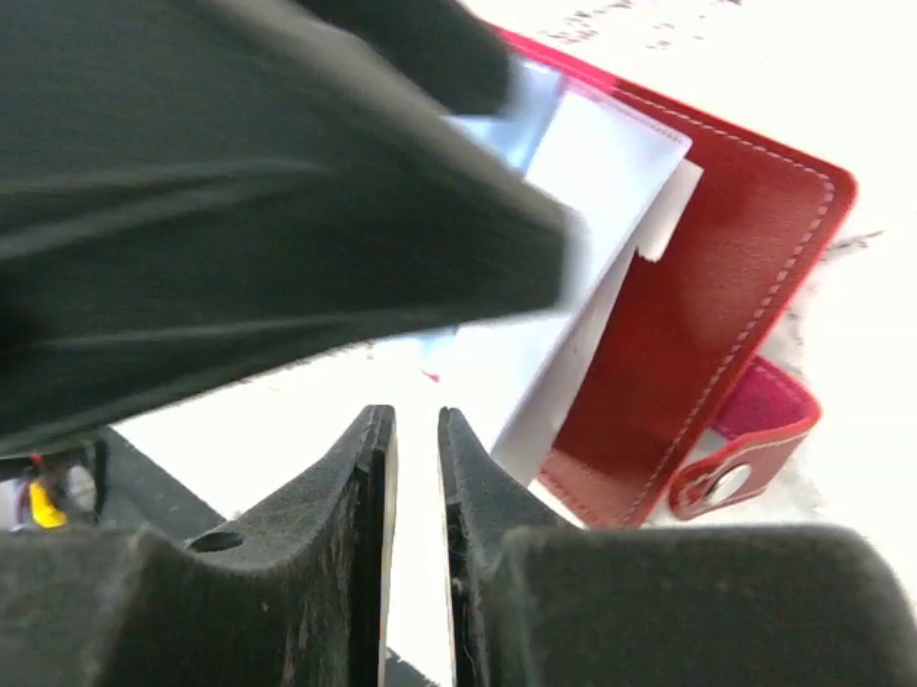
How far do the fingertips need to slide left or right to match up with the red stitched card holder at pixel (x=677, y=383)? Laterally, the red stitched card holder at pixel (x=677, y=383) lies away from the gripper tips by 0.061 meters to the right.
